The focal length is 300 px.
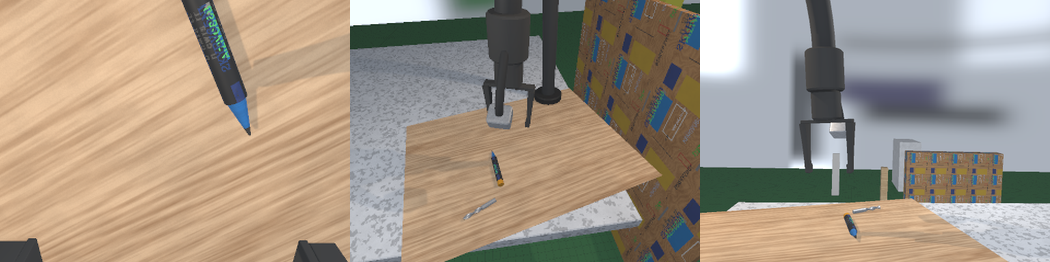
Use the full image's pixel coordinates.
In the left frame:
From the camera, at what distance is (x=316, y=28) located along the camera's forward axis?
0.169 metres

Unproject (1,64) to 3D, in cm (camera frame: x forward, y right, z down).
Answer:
(16.4, -9.3, -3.6)

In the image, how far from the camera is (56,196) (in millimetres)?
201

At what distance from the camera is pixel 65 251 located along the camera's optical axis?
0.729 ft

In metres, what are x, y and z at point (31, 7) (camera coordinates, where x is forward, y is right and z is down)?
(0.154, -0.072, -0.061)

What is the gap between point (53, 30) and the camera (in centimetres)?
15.9

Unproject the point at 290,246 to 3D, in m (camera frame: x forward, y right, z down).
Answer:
(0.238, 0.092, 0.093)

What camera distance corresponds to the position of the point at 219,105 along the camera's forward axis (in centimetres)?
18.3

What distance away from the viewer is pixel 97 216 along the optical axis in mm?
211

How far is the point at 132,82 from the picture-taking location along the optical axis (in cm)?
17.4

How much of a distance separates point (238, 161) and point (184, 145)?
0.128 feet

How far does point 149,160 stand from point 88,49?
0.250 ft

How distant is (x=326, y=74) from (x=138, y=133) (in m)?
0.117

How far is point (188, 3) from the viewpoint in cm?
14.8

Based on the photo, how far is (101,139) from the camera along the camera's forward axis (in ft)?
0.612
